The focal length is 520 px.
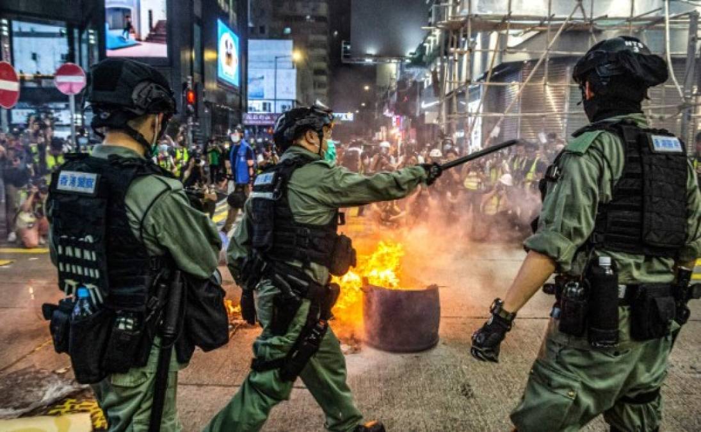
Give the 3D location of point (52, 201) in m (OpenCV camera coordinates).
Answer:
(-1.21, -0.06, 2.14)

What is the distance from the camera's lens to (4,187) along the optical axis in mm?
9727

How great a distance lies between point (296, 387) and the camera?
3.80 m

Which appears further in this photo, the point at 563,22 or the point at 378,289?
the point at 563,22

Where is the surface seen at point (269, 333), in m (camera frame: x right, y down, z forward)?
(-0.43, 0.62, 2.79)

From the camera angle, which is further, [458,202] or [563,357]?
[458,202]

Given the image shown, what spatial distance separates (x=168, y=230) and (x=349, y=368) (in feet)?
7.88

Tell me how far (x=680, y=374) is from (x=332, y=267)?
119 inches

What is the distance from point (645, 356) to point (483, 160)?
1200cm

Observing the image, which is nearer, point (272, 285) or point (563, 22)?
point (272, 285)

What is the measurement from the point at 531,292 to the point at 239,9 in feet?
159

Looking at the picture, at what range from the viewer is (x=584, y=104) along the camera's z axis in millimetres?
2307

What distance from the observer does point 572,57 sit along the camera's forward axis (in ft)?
49.1

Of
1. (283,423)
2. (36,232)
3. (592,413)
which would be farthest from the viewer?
(36,232)

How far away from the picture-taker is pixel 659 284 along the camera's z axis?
82.5 inches

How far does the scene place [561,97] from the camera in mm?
15445

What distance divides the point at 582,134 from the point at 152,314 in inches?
74.2

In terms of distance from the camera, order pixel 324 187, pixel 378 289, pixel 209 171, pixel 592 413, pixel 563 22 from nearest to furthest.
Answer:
1. pixel 592 413
2. pixel 324 187
3. pixel 378 289
4. pixel 563 22
5. pixel 209 171

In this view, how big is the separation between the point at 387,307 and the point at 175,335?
2.34m

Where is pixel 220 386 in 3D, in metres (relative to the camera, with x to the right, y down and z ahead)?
(-0.94, 1.24, 3.81)

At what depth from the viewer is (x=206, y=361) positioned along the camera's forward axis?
4246 millimetres

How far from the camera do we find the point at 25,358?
428 cm

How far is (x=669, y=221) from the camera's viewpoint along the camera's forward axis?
2070 millimetres
